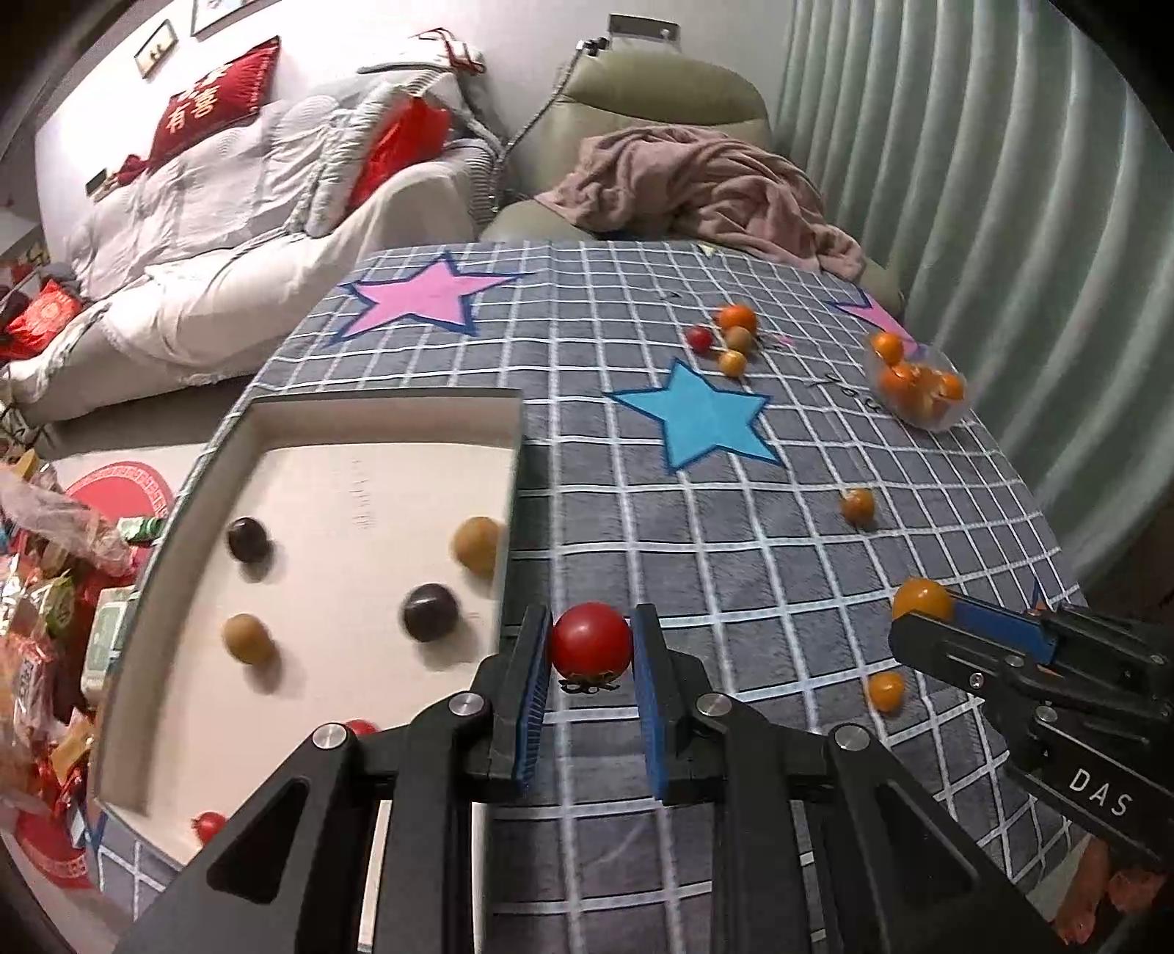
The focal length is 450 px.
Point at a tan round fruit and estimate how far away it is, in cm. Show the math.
Location: (475, 541)
Endpoints: (470, 570), (478, 517)
Apparent size = √((478 − 470)² + (570 − 517)²) = 54 px
Physical size ≈ 2.6 cm
Depth = focal length × physical size ÷ apparent size = 450 × 2.6 ÷ 54 = 21.7 cm
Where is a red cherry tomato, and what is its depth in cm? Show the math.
Location: (588, 637)
Endpoints: (591, 602), (591, 684)
Apparent size = 684 − 602 = 82 px
Physical size ≈ 2.1 cm
Depth = focal length × physical size ÷ apparent size = 450 × 2.1 ÷ 82 = 11.5 cm
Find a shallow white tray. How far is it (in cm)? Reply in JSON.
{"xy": [360, 485], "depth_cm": 25.0}
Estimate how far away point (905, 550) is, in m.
0.248
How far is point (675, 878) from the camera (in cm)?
13.3
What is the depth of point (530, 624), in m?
0.109
